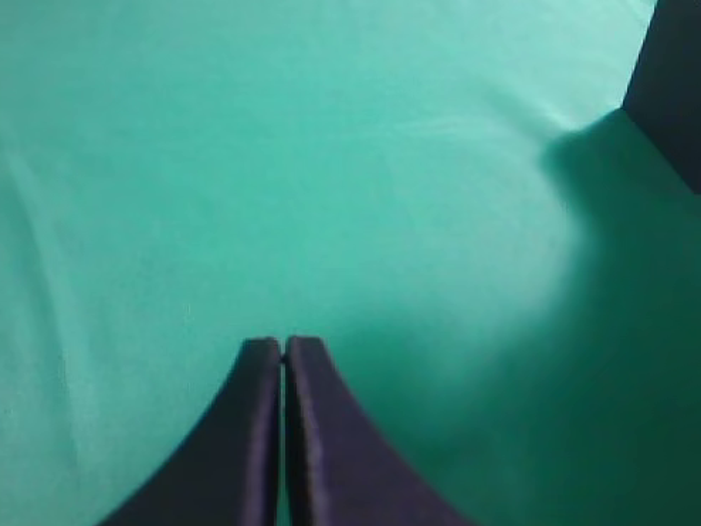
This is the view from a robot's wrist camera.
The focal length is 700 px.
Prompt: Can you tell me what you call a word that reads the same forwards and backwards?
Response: A palindrome

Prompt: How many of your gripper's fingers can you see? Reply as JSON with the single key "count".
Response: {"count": 2}

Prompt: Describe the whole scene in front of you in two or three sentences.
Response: A green, slightly creased surface that looks like cloth fills most of the view. My two dark gripper fingers come up from the bottom edge and nearly meet at their tips. Part of a dark, straight-edged object shows in the top right corner, with a broad shadow on the surface below it.

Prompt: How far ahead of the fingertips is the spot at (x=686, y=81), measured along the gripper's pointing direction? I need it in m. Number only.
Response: 0.218

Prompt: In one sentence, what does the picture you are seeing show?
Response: It shows my dark gripper fingers over a mostly bare green surface, with part of a dark object at the top right.

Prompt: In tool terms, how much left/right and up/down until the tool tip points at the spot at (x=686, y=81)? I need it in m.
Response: 0.182 to the right / 0.014 up

